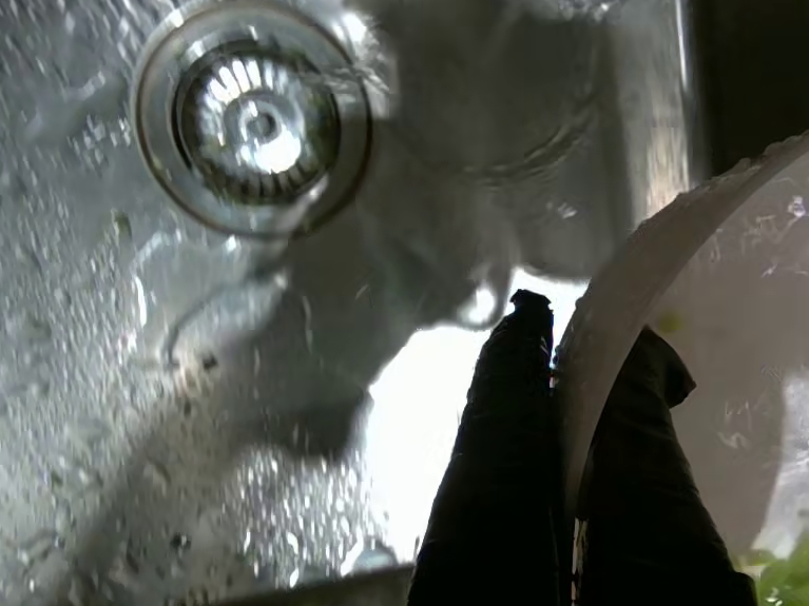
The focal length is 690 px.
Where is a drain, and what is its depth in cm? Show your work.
Location: (249, 110)
Edge pixels: (140, 145), (363, 92)
Apparent size = sqrt((363 - 140)**2 + (145 - 92)**2) = 229 px
Real size ~ 11.7 cm
Depth = focal length * real size / apparent size = 690 * 11.7 / 229 = 35.3 cm
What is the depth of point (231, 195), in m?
0.363
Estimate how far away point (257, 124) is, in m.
0.356
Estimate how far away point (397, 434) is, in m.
0.408
